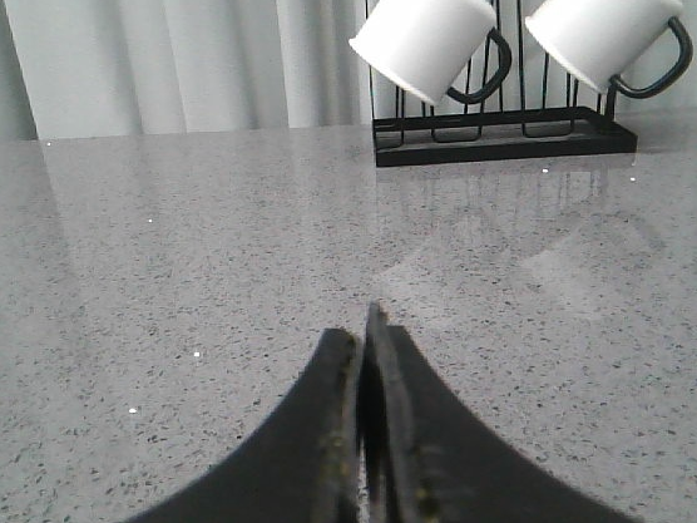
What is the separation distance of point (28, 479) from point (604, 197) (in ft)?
1.286

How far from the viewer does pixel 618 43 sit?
475 millimetres

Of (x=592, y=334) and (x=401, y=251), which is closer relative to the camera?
(x=592, y=334)

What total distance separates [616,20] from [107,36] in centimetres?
51.0

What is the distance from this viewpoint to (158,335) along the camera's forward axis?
31.4 centimetres

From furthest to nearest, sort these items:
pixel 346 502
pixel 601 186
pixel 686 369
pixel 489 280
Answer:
pixel 601 186 → pixel 489 280 → pixel 686 369 → pixel 346 502

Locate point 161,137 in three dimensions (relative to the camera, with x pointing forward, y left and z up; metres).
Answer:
(0.699, 0.212, 0.140)

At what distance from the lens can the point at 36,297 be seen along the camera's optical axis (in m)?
0.361

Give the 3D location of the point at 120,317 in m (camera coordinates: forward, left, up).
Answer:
(0.332, 0.120, -0.029)

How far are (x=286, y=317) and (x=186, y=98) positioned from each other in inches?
17.87

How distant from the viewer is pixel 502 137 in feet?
1.975

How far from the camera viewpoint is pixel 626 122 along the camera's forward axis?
0.631m

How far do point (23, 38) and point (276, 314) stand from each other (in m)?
0.533

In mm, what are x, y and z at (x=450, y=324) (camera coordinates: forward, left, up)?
(305, -50, -31)

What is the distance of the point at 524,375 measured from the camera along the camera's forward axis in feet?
0.871

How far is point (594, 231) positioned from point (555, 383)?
16.8cm

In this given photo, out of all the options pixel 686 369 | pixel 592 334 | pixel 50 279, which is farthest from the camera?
pixel 50 279

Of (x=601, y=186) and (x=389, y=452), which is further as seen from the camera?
(x=601, y=186)

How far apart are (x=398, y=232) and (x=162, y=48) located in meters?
0.412

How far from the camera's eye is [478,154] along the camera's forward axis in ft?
1.783

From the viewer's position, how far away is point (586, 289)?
12.97 inches

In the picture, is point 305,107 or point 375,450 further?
point 305,107

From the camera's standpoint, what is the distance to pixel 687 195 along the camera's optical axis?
1.451 feet
